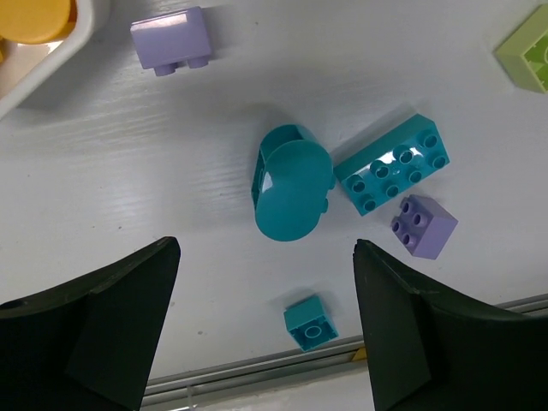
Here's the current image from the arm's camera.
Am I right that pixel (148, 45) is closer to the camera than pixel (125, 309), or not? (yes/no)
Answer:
No
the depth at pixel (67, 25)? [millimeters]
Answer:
135 millimetres
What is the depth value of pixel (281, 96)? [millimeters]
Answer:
191 millimetres
